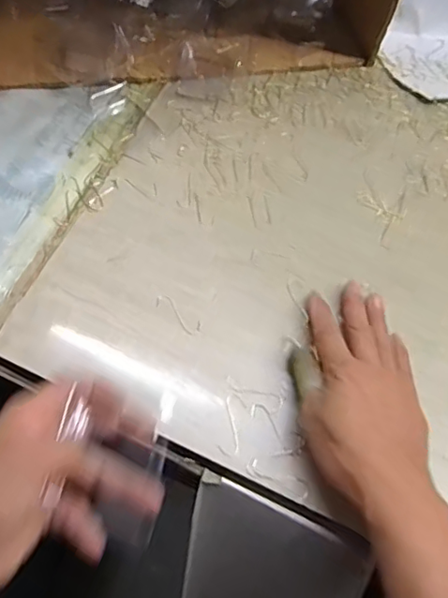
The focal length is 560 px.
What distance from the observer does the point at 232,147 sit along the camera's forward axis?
0.562 metres

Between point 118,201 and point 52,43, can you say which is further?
point 52,43

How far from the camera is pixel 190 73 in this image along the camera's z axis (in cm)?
59.1

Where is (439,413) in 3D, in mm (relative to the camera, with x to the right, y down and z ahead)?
(151, 76, 454)

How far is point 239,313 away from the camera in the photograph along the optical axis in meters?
0.468

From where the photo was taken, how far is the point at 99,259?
480 millimetres

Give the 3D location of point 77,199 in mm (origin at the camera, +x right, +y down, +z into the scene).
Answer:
(-137, -93, 504)

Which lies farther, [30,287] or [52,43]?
[52,43]

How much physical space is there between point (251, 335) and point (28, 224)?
0.216 meters

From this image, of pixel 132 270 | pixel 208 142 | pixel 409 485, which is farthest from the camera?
pixel 208 142

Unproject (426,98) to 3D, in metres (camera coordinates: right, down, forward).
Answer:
(0.228, -0.227, 0.631)

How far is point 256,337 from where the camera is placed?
46.0 centimetres

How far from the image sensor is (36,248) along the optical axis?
47.8 centimetres

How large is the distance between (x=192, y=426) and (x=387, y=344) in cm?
15.8

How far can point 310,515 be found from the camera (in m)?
0.418

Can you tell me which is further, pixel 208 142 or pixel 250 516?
pixel 208 142

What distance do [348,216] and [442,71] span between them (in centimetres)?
27.2

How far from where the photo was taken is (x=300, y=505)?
1.375ft

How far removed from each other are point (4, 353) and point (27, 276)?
6.6 centimetres

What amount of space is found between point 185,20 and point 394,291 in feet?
1.300

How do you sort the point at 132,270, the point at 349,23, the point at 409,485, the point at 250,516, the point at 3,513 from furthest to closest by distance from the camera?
1. the point at 349,23
2. the point at 132,270
3. the point at 250,516
4. the point at 409,485
5. the point at 3,513

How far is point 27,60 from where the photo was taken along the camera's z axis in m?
0.568

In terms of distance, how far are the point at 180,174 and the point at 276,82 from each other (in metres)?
0.182
